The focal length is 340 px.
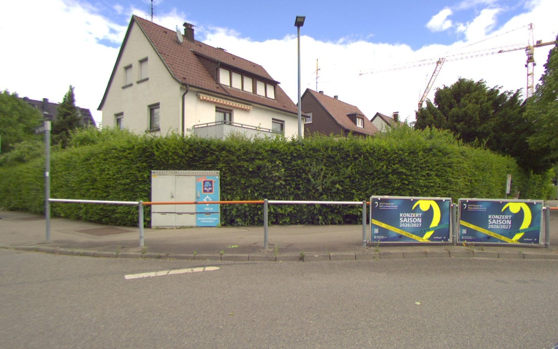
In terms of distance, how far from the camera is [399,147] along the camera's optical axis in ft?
34.7

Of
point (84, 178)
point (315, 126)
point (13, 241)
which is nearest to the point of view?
point (13, 241)

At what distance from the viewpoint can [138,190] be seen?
33.3ft

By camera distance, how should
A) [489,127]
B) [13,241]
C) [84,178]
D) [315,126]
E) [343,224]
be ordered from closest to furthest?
[13,241], [343,224], [84,178], [489,127], [315,126]

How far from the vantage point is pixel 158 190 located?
10.1 meters

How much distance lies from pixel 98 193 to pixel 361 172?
323 inches

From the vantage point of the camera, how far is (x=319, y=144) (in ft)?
34.6

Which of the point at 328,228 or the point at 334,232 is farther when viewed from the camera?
the point at 328,228

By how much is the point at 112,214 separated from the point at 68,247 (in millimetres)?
3773

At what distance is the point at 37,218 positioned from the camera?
526 inches

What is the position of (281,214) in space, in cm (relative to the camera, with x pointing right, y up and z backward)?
(8, -119, -1040)

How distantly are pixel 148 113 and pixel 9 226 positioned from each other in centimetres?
1024

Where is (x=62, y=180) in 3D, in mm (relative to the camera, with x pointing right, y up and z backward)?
(-7887, -213, -12651)

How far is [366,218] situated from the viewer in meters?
6.99

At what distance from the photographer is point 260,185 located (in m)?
10.3

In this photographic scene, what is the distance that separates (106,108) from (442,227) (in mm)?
22932

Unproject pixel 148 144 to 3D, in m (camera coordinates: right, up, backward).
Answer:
(-3.94, 0.88, -10.38)

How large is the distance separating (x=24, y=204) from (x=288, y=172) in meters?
14.0

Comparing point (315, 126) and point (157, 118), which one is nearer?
point (157, 118)

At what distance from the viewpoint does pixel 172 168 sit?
10.3 metres

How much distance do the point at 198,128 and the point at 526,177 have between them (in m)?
18.1

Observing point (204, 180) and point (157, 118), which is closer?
point (204, 180)

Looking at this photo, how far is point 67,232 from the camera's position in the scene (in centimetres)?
940
